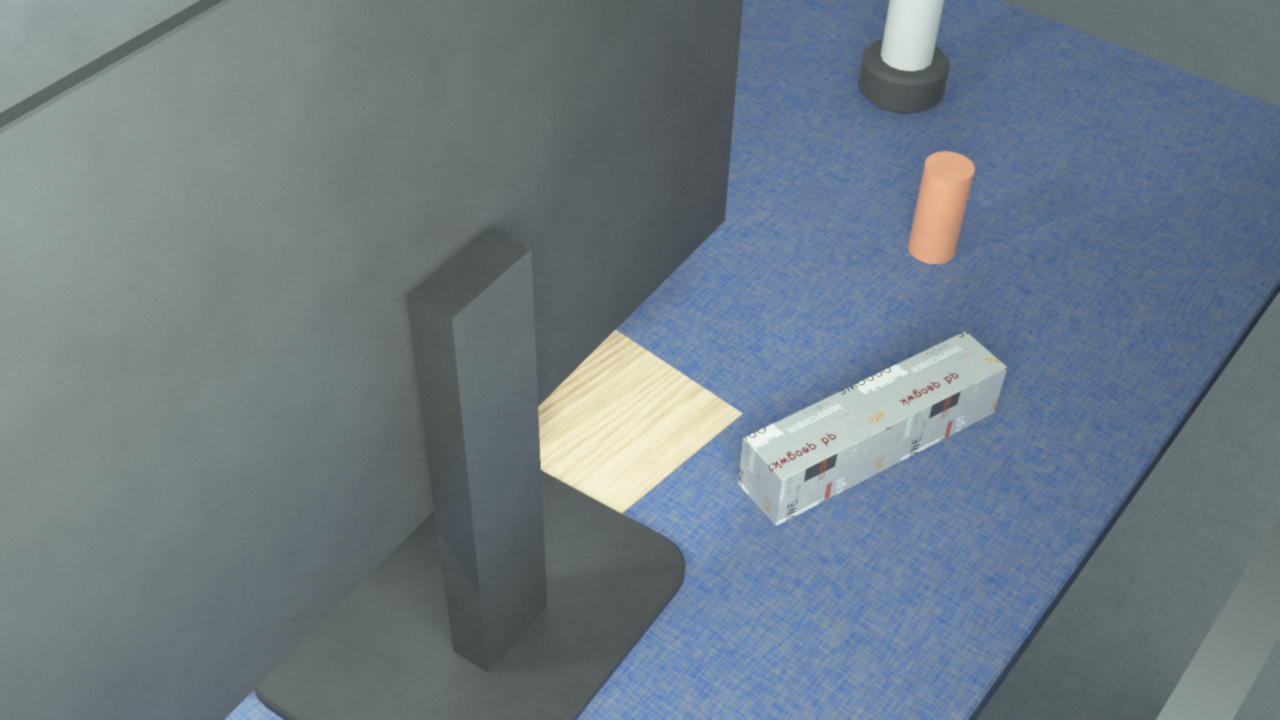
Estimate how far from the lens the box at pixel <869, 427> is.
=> 0.857 m.
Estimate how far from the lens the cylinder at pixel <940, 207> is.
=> 1.002 m.
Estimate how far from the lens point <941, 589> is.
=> 0.826 m.
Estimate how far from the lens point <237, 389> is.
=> 0.518 m.
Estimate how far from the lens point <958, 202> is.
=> 0.999 m.
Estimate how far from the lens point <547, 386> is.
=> 0.742 m.
